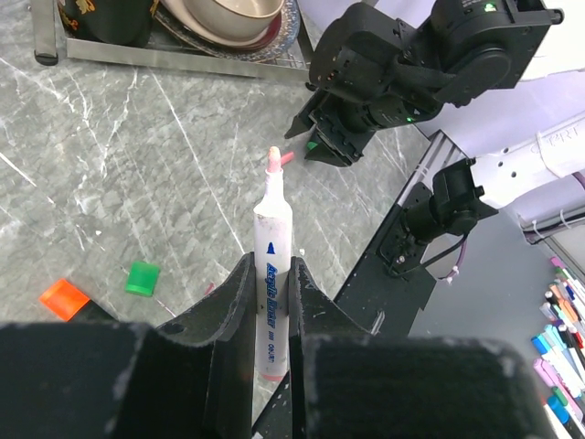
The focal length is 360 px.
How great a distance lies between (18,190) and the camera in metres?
0.35

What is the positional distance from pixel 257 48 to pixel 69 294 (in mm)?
417

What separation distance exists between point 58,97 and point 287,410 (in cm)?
43.8

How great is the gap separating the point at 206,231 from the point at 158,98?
196mm

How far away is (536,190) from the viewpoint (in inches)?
29.19

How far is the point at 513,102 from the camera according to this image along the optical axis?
667 mm

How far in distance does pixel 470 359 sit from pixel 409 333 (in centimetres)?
51.9

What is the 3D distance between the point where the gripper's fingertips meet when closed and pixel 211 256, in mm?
284

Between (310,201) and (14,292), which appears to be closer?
(14,292)

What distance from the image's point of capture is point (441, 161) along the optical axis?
0.73 metres

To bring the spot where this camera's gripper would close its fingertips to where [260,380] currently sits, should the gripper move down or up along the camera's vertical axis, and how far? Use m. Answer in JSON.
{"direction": "down", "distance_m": 0.155}

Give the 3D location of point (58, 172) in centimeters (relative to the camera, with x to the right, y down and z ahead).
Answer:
(-24.7, -5.2, 37.6)

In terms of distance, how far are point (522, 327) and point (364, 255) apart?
354 millimetres

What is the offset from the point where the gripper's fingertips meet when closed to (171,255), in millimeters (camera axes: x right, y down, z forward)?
(-127, 20, 248)

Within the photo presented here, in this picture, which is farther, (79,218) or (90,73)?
(90,73)

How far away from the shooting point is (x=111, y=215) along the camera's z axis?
0.38 m

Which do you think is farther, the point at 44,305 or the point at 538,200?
the point at 538,200

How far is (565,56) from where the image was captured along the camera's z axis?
0.894ft

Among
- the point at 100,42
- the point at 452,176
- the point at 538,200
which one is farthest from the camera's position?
the point at 538,200

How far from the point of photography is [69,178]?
0.38m

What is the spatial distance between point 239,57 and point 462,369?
55.7cm

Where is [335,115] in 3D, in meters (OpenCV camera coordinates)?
(0.049, -0.119, 0.402)

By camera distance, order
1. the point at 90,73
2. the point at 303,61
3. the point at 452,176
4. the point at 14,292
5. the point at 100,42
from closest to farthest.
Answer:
the point at 14,292 → the point at 100,42 → the point at 90,73 → the point at 452,176 → the point at 303,61

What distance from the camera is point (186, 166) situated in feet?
1.48

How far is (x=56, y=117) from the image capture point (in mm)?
397

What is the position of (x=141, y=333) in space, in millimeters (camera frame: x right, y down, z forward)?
(-16, 12, 37)

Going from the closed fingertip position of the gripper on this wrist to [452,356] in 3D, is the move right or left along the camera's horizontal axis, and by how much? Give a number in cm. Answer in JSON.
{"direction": "right", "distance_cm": 2.1}
